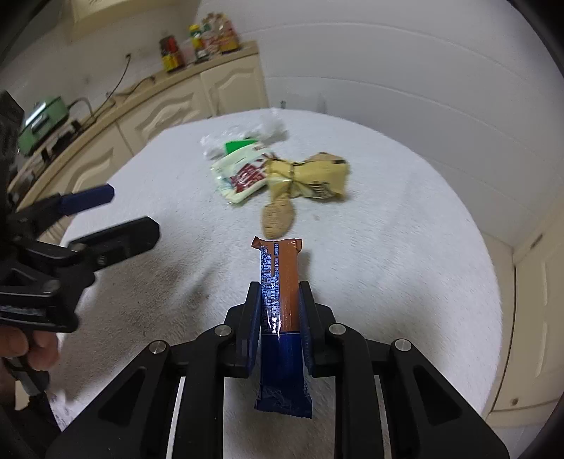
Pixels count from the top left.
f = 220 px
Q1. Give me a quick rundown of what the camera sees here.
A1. A black two-jaw gripper is closed around a narrow wrapped item above a round-edged table, with a few other small packets and a brown piece lying further back. Behind it there's a kitchen counter with cabinets, bottles and an appliance. Another black gripper-like device comes in from the left, with a hand near it.

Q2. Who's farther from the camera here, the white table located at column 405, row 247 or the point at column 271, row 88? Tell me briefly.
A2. the point at column 271, row 88

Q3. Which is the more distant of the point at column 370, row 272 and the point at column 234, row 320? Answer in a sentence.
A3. The point at column 370, row 272 sits farther back.

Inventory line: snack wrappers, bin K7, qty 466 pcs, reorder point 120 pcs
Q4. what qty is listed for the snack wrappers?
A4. The listed quantity is 466 pcs.

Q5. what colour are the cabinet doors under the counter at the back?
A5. They're cream.

